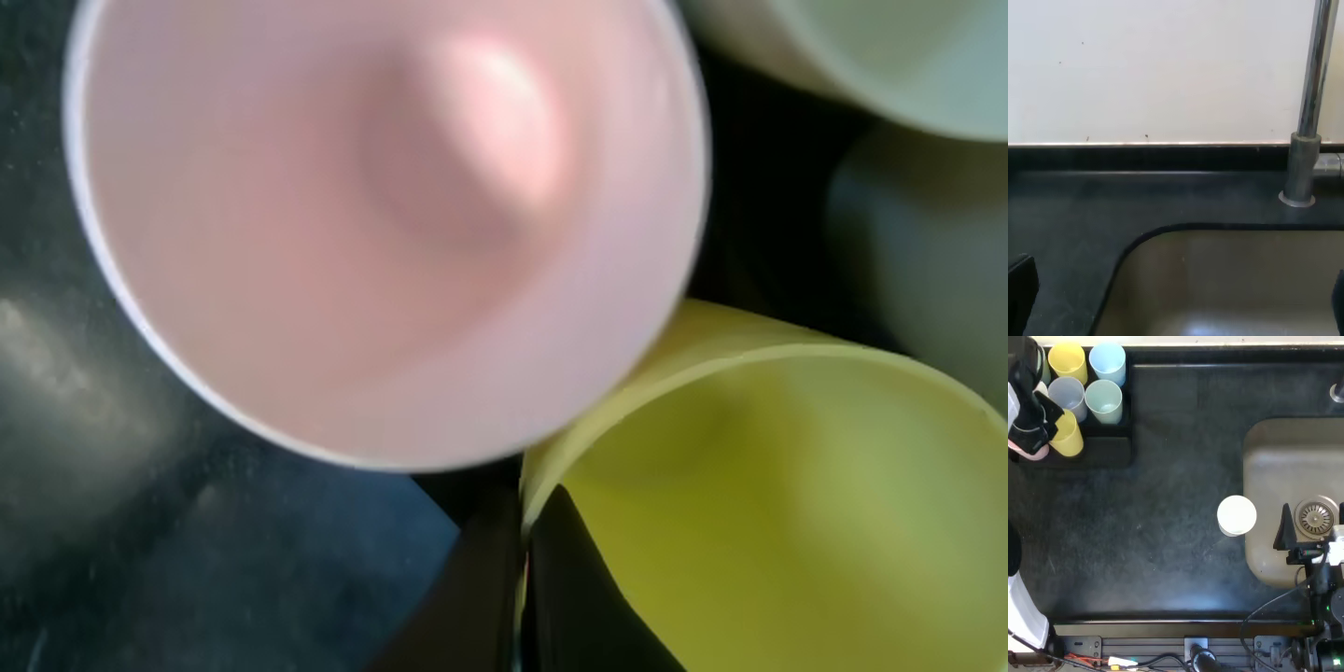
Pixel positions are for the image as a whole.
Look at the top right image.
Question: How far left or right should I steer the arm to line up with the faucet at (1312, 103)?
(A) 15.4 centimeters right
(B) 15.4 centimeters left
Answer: A

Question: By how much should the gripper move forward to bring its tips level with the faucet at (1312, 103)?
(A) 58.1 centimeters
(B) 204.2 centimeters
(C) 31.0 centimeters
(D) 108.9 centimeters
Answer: C

